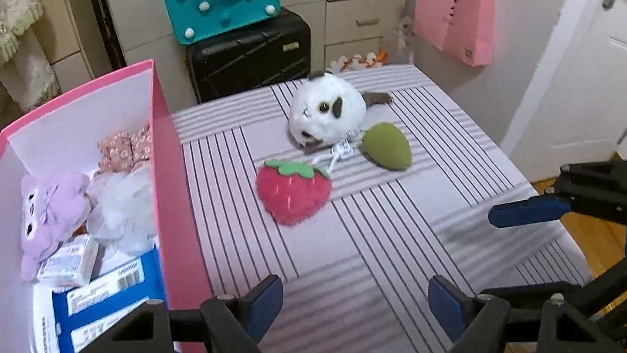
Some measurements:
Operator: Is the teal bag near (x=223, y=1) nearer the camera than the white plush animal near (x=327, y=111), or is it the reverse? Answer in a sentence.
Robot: Depth-wise, of the teal bag near (x=223, y=1) and the white plush animal near (x=327, y=111), the nearer is the white plush animal.
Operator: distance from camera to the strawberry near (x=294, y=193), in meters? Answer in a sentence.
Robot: From where the picture was taken, the strawberry near (x=294, y=193) is about 0.264 m away.
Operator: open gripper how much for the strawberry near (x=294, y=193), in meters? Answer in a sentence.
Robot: For the strawberry near (x=294, y=193), the width is 0.063 m.
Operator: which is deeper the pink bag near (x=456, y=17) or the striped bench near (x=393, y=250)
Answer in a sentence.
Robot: Checking the pink bag near (x=456, y=17) against the striped bench near (x=393, y=250), the farther from the camera turns out to be the pink bag.
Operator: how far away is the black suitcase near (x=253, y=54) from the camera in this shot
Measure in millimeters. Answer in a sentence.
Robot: The z-distance from the camera to the black suitcase near (x=253, y=54) is 782 mm.
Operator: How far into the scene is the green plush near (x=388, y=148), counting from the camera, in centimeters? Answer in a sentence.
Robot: The green plush near (x=388, y=148) appears at a camera distance of 31.5 cm.
